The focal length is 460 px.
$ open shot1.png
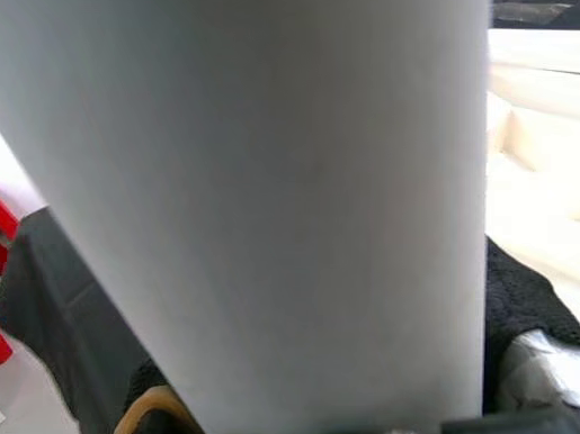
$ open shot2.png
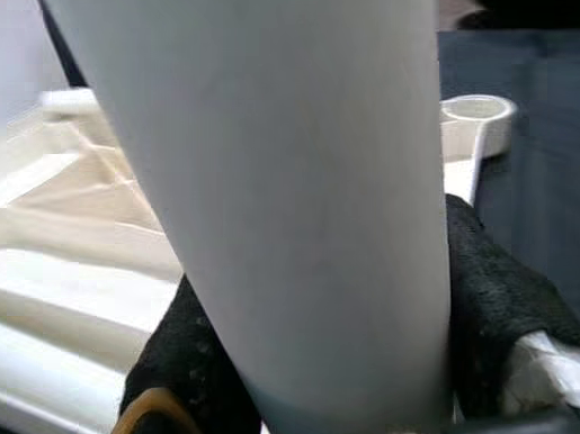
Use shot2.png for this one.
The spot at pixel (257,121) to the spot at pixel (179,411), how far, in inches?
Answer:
1.5 in.
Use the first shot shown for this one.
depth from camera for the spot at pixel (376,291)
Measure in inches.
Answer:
2.2 in.
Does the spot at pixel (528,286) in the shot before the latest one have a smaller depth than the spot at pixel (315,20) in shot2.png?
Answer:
No.
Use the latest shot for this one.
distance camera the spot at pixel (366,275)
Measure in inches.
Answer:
2.1 in.
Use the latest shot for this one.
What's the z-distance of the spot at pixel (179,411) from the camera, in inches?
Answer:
2.2 in.
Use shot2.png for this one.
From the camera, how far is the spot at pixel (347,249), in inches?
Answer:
2.1 in.
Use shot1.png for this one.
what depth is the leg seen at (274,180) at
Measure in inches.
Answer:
1.8 in.
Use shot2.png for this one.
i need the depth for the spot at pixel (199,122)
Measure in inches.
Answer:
2.1 in.
